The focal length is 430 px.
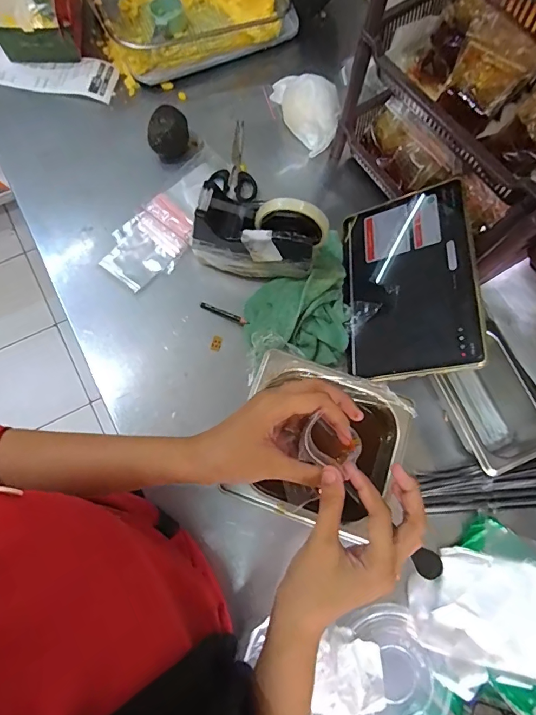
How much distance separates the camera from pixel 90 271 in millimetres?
602

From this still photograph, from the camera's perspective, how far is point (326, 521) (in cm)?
31.0

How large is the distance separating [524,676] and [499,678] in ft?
0.090

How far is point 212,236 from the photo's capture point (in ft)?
1.764

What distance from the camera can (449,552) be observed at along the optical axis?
513 millimetres

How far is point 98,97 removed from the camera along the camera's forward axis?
679 mm

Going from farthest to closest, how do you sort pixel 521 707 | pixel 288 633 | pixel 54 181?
pixel 54 181 > pixel 521 707 > pixel 288 633

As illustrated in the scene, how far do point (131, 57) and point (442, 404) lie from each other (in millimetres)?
681

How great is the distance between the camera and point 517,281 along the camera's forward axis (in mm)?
622

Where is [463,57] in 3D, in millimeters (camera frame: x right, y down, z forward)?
(229, -350, 504)

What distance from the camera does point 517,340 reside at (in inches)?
23.01

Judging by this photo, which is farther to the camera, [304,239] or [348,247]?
[348,247]

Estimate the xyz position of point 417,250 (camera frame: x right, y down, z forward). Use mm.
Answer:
(195, -139, 561)

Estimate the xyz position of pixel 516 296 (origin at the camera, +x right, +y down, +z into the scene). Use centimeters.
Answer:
(35.5, -8.7, 61.6)

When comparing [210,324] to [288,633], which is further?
[210,324]

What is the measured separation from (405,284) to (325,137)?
284mm

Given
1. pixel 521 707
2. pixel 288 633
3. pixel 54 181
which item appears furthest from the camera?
pixel 54 181

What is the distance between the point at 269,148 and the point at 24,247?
120.0 centimetres

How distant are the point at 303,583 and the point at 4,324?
58.27 inches

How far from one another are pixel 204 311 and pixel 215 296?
26 millimetres

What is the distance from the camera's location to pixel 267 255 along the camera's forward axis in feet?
1.805

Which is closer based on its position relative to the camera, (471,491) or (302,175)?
(471,491)

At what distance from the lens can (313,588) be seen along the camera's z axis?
11.63 inches
